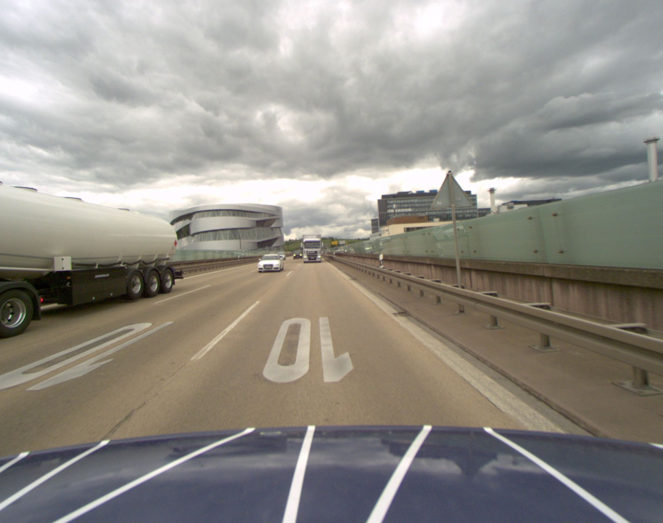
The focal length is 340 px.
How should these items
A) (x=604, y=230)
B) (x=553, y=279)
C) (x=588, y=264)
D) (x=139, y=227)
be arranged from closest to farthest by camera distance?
(x=604, y=230)
(x=588, y=264)
(x=553, y=279)
(x=139, y=227)

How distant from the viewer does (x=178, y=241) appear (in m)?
15.4

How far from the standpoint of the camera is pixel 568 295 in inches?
220

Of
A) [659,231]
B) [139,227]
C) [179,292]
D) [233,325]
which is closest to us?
[659,231]

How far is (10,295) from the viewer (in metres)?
6.63

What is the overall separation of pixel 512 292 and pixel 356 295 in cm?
598

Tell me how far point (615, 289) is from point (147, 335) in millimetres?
8095

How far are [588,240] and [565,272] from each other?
28.6 inches

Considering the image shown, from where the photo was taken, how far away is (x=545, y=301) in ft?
20.2

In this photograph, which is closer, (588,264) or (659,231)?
(659,231)

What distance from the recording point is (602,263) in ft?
16.0

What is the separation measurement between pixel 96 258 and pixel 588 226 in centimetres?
1147

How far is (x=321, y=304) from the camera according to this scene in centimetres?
1076

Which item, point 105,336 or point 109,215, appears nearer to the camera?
point 105,336

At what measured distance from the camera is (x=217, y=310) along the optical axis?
33.4 feet

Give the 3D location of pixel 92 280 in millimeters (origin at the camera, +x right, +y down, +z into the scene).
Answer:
(-6661, 537, 9147)

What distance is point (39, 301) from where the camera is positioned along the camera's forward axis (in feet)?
24.4

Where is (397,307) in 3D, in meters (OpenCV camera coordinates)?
(1.72, 1.24, 9.44)

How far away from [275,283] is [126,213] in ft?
25.8

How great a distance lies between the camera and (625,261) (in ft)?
14.9

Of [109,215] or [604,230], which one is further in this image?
[109,215]

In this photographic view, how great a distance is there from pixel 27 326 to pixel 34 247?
71.1 inches

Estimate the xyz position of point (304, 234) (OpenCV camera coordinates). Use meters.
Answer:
(-4.10, -3.87, 48.37)
